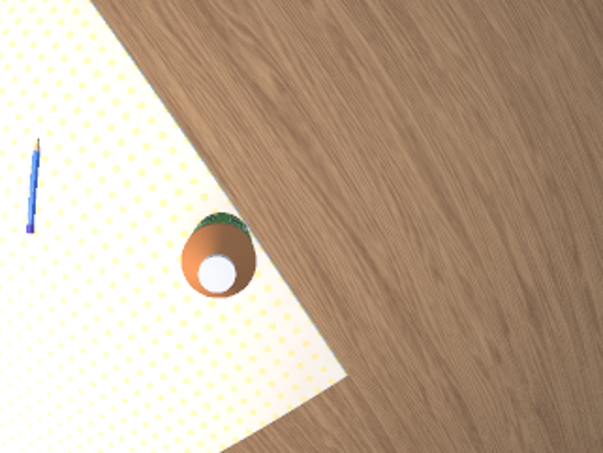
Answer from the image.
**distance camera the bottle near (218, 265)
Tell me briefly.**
Looks like 13.9 inches.

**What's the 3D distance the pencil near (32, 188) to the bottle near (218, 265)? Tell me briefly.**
They're about 11.5 inches apart.

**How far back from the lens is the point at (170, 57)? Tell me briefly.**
Close to 41.4 inches.

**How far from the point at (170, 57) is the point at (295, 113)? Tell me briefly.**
Roughly 13.7 inches in a straight line.

